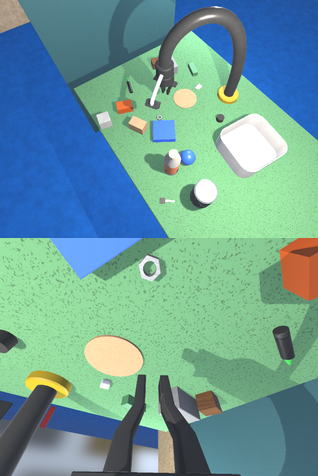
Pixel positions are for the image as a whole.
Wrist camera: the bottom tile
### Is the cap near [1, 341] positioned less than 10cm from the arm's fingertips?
Nope

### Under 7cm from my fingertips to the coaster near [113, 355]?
Nope

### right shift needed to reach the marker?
Yep

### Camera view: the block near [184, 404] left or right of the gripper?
right

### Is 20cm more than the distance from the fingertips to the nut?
Yep

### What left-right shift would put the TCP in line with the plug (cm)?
left by 9.4

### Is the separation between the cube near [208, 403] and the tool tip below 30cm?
Yep

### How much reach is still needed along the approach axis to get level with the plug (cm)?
8.4

